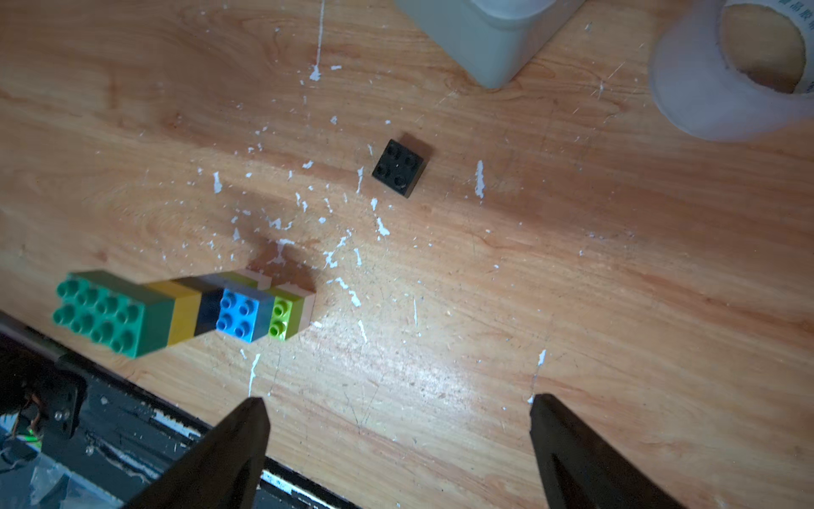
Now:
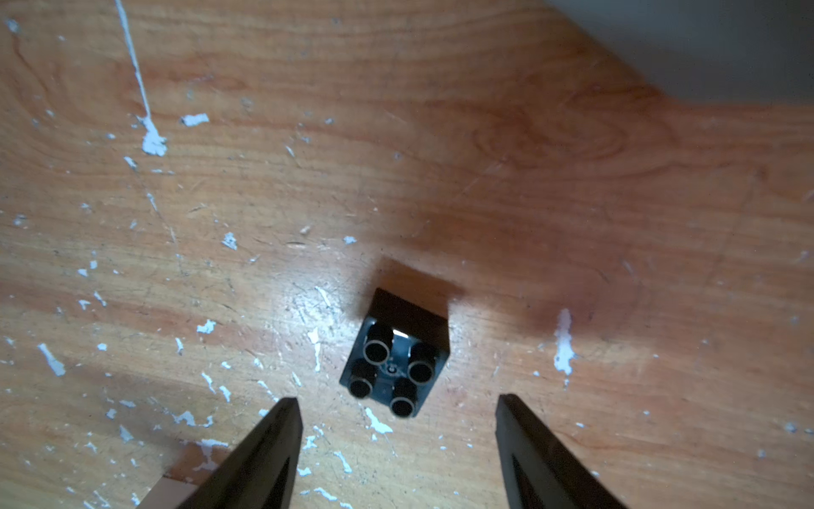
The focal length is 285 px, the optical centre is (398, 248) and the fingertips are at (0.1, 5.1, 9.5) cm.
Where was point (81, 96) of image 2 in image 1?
[292, 55]
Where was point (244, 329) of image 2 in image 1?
[326, 166]
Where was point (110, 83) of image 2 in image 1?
[306, 52]
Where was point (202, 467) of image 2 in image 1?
[273, 261]
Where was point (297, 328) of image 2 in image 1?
[353, 166]
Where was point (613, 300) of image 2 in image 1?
[501, 156]
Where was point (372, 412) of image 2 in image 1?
[380, 220]
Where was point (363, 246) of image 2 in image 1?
[393, 125]
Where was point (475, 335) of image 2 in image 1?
[438, 173]
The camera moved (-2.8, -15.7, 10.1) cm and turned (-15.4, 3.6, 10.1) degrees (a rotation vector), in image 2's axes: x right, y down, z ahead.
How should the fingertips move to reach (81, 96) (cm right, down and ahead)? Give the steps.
In image 1: (292, 55)
Lens distortion: small, but non-square pixels can throw off triangulation
Estimated depth ≈ 10.8 cm
Right of the camera ≈ -12.1 cm
Down from the camera ≈ -5.4 cm
Offset = (right, down, depth) − fingertips = (-12.1, -5.4, 10.8) − (0.1, 5.1, 9.5) = (-12.2, -10.5, 1.3) cm
If I closed now, would that point be between the fingertips? no
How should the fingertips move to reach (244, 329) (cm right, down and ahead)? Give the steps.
In image 1: (326, 166)
Lens distortion: small, but non-square pixels can throw off triangulation
Estimated depth ≈ 13.1 cm
Right of the camera ≈ -7.1 cm
Down from the camera ≈ 3.5 cm
Offset = (right, down, depth) − fingertips = (-7.1, 3.5, 13.1) − (0.1, 5.1, 9.5) = (-7.2, -1.6, 3.6) cm
If I closed now, would that point be between the fingertips? no
